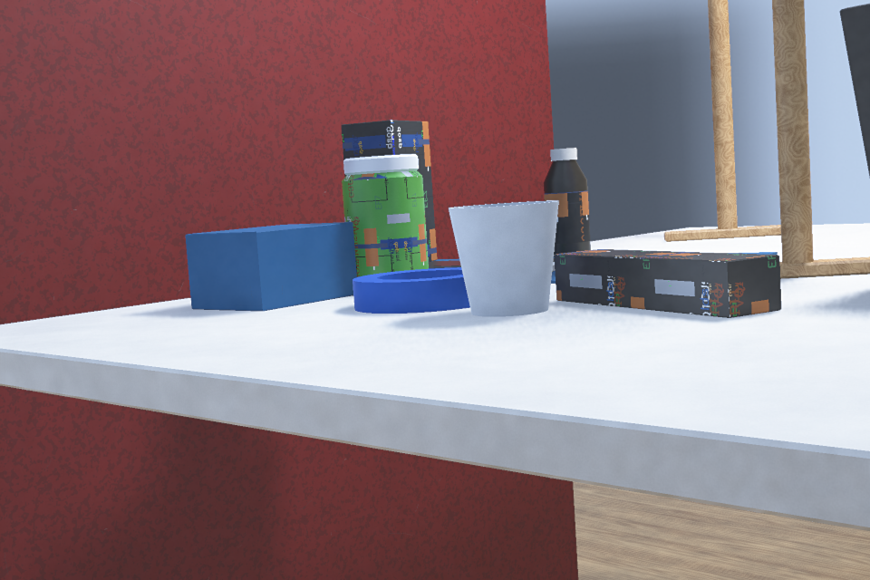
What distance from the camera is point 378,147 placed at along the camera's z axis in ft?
4.278

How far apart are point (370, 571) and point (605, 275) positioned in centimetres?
96.6

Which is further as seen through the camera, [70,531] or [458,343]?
[70,531]

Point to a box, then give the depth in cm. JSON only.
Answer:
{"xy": [271, 266], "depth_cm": 96.6}

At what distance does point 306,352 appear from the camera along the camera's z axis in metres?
0.704

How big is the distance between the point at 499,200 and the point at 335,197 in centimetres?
34.9

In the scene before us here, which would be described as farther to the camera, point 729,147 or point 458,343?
point 729,147

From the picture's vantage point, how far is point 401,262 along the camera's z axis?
3.405 feet

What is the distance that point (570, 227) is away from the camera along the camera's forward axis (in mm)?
1309

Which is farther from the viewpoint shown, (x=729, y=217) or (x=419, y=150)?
(x=729, y=217)

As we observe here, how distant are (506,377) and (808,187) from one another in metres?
0.472

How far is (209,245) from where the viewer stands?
0.992m

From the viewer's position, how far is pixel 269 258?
3.165ft

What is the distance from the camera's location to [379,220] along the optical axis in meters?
1.032

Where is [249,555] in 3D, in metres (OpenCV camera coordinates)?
(-0.244, 0.350, 1.521)

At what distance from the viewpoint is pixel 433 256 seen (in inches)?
54.65

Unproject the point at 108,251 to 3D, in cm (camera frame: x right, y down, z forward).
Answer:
(-38.6, -4.6, 136.5)

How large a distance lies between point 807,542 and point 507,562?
0.811 metres
